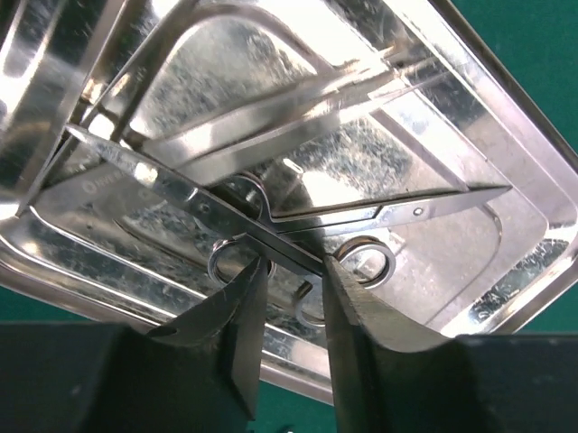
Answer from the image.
Is the tool tip left of the small shiny rectangular steel tray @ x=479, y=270?
=> Yes.
I need the approach-axis distance from the fingertips to the small shiny rectangular steel tray. No need to be exact.
=> Approximately 13 mm.
Does the extended centerline of the gripper come within 9 mm of the scissors @ x=267, y=234?
=> No.
